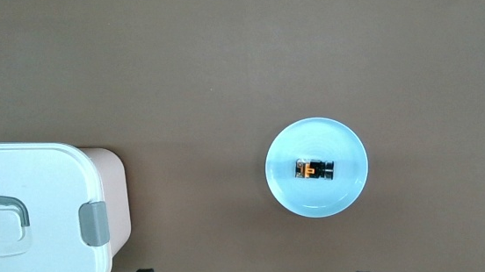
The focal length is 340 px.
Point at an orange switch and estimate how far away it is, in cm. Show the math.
Pixel: (315, 168)
Edges: (295, 168), (333, 170)
Size in the image = sqrt((333 - 295)^2 + (170 - 168)^2) = 38 px
Real size ≈ 6.8 cm
Distance from the camera = focal length * real size / size in the image = 340 * 6.8 / 38 = 60.8 cm
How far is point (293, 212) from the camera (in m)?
0.646
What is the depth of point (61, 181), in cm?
48.4
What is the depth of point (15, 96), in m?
0.618
